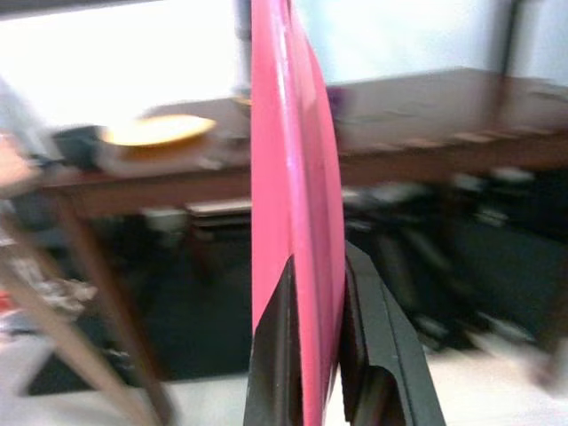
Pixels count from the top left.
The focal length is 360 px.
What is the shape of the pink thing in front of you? Tall, narrow and slightly curved
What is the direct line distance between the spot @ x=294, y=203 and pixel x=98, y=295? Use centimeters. 76.3cm
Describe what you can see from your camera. A tall pink object, seen nearly edge-on, is right in front of the dark gripper fingers. Behind it is a blurry dark wooden table with a yellow item and some other things towards its left side. The space under the table is dark, and the floor is light in the foreground.
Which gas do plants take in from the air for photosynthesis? Carbon dioxide
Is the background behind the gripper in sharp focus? No, it's blurry.
